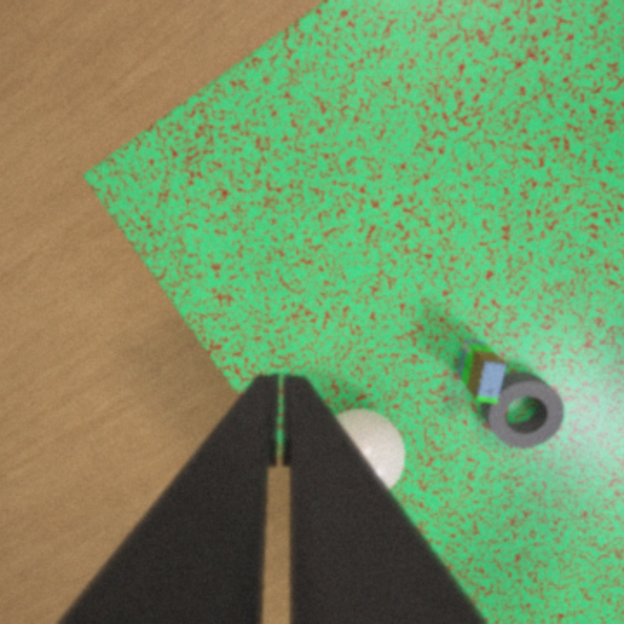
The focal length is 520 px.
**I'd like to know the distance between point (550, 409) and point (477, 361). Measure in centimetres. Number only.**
8.0

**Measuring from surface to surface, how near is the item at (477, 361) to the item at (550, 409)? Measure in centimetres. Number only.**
1.4

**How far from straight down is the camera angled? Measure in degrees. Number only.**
16

